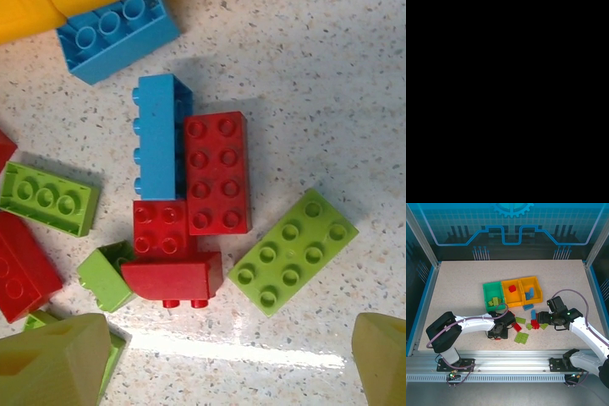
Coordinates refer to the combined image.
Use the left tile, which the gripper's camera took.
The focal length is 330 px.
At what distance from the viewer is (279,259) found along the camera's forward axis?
0.17 meters

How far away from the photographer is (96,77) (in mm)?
201

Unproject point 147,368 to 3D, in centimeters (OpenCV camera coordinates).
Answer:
(-3.5, 10.6, 21.1)

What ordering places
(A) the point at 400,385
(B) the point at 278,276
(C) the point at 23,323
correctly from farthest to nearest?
1. (C) the point at 23,323
2. (B) the point at 278,276
3. (A) the point at 400,385

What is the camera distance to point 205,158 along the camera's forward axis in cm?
17.2

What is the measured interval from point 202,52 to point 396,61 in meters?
0.11

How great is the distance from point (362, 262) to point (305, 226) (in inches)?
1.64

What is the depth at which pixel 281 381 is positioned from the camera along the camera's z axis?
18.7cm

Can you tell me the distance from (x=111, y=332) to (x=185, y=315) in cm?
5.4

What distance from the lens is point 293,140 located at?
0.18m

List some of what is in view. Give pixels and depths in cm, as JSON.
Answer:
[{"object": "blue lego", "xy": [157, 136], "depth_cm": 17.0}]

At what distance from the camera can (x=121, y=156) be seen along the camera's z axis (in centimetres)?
21.1

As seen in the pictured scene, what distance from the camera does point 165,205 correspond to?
182mm

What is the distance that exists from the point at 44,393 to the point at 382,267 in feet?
0.54

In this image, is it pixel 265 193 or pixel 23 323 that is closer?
pixel 265 193

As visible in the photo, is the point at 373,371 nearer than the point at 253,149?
Yes

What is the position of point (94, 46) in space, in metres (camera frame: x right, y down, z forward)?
(-0.060, -0.088, 0.189)

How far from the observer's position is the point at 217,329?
19.7 cm
